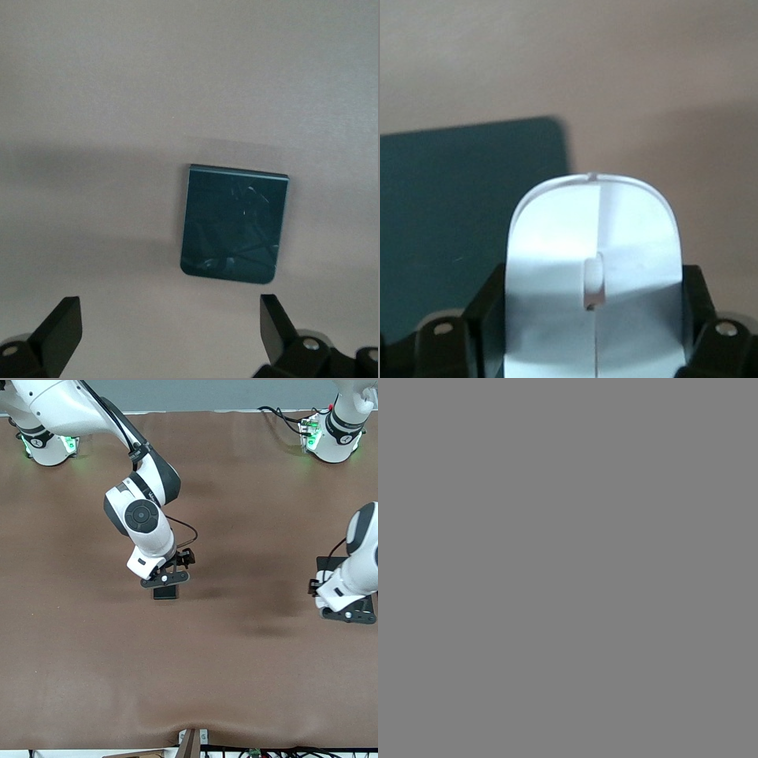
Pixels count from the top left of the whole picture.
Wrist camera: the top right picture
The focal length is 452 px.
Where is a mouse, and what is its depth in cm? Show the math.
Pixel: (594, 294)
Edges: (506, 288), (681, 288)
Apparent span = 681 - 506 = 175 px
True span ≈ 5.2 cm
Depth = focal length · true span / apparent span = 452 · 5.2 / 175 = 13.4 cm
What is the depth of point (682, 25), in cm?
26.3
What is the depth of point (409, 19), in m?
0.263
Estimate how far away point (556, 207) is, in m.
0.131
